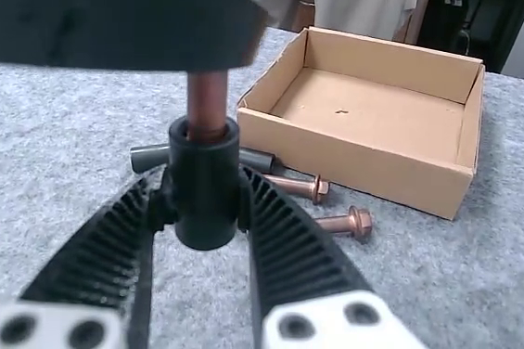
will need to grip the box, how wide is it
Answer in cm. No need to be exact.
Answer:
15 centimetres
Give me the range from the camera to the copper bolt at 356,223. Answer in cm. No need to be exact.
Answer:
25 centimetres
